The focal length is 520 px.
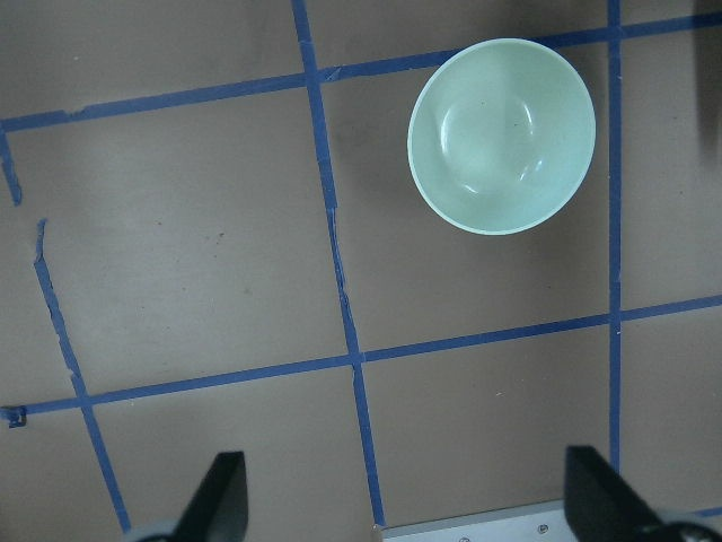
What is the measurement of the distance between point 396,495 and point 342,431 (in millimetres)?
91

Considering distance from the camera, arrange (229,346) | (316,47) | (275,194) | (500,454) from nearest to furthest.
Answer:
(316,47)
(275,194)
(229,346)
(500,454)

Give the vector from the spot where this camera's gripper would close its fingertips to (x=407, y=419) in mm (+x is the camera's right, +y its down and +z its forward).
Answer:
(30, 82, 334)

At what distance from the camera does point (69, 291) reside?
1.452ft

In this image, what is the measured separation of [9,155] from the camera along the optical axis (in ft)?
1.342

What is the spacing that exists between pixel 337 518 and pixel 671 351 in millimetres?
359

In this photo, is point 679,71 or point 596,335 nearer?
point 679,71

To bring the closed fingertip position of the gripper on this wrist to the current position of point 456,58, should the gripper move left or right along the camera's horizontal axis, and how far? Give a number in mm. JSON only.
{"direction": "right", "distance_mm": 51}

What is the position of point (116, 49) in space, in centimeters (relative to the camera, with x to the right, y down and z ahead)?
(-18.5, -16.6, 39.2)

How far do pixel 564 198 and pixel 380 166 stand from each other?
0.471 feet

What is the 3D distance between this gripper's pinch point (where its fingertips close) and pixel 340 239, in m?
0.296

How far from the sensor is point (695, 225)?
0.455 metres

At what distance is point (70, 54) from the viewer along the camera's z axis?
39.1 centimetres

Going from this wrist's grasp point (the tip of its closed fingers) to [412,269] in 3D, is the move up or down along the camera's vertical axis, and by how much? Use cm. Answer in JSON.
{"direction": "up", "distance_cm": 5.9}

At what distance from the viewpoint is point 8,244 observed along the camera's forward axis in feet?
1.406

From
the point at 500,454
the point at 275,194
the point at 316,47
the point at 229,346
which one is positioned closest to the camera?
the point at 316,47

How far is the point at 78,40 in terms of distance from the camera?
38.8 cm

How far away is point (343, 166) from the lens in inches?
16.74

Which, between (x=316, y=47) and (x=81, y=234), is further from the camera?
(x=81, y=234)

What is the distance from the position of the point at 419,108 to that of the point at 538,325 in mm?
228

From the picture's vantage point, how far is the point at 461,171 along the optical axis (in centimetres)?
42.6

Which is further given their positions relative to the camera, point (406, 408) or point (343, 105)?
point (406, 408)

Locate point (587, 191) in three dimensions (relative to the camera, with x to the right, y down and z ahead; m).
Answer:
(0.188, -0.067, 0.442)

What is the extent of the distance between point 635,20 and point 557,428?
361mm

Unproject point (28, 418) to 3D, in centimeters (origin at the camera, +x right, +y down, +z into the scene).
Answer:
(-30.3, 13.4, 47.3)

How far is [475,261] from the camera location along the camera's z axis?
454 millimetres

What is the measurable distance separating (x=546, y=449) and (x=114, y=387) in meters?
0.410
